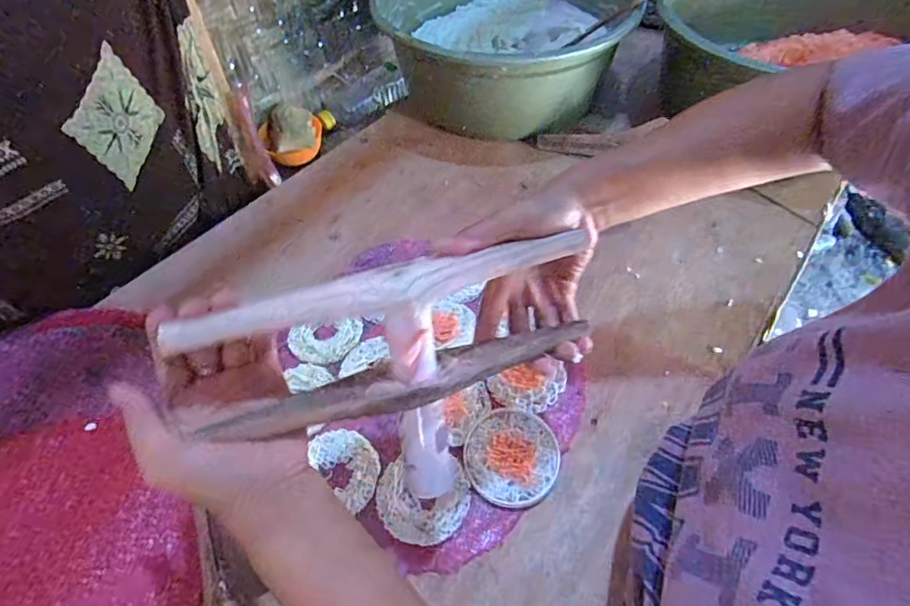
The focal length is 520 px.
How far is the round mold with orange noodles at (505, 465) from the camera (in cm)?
48.1
